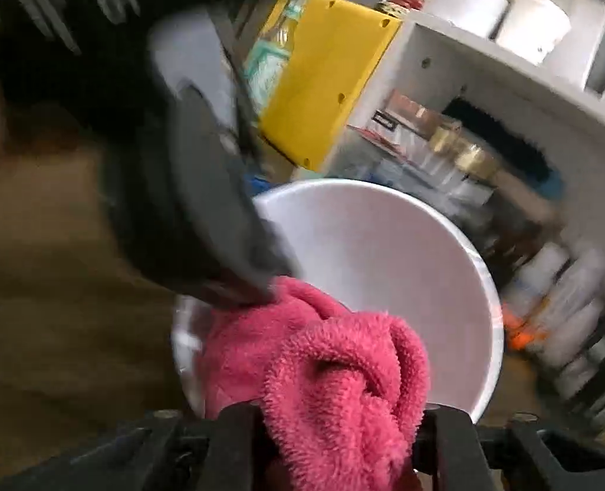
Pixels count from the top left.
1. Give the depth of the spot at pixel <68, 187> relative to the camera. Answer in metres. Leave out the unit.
0.282
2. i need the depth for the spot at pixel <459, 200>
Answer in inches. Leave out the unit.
16.4
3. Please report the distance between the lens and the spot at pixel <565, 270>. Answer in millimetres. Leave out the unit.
415
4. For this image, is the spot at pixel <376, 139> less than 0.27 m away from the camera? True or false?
False
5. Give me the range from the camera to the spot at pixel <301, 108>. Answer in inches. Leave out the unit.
21.6
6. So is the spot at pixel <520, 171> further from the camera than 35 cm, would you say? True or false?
True
